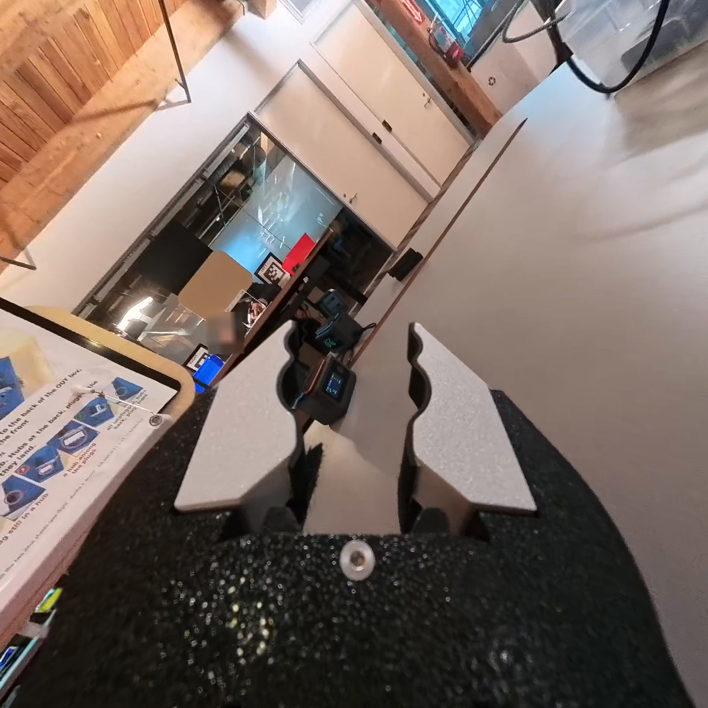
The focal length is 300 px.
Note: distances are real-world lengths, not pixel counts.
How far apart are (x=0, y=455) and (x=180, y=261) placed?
1.359m

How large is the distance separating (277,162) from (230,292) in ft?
9.814

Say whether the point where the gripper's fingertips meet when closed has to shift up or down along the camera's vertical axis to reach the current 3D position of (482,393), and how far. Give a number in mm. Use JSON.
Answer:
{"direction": "down", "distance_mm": 27}

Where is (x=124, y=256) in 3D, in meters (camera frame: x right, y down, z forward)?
(-2.498, -1.056, 3.228)

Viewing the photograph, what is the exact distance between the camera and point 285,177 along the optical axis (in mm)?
3749

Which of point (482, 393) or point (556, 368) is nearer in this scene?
point (482, 393)

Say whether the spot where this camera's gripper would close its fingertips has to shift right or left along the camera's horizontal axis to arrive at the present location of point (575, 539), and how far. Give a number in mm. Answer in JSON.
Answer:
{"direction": "right", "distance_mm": 42}

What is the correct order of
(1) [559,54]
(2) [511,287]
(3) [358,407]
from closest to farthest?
(2) [511,287], (3) [358,407], (1) [559,54]

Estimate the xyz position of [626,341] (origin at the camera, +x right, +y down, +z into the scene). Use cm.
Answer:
(13.6, -0.6, 14.8)

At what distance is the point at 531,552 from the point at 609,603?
1.2 cm

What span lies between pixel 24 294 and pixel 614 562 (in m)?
4.466

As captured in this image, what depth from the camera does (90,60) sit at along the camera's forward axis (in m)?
2.715

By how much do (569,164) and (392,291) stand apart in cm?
28.3

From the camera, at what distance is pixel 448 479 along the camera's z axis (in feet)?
0.218

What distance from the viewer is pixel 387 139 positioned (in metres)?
4.052

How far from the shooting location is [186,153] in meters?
3.334

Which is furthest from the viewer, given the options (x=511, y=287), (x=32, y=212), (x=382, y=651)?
(x=32, y=212)

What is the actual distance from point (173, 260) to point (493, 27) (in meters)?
4.879

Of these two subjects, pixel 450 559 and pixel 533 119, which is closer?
pixel 450 559

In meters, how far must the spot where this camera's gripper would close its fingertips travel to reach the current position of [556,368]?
0.119

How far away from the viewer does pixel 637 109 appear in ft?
0.869

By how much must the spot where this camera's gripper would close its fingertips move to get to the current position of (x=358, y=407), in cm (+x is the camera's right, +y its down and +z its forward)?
(0.5, 7.7, 19.3)

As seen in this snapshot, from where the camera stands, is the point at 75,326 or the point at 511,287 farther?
the point at 75,326

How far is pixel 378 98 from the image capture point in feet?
13.162

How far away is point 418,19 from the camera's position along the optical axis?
2.681 meters

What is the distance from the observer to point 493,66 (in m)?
3.396

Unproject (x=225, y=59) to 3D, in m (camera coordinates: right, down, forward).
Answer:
(-1.462, -3.353, 3.378)
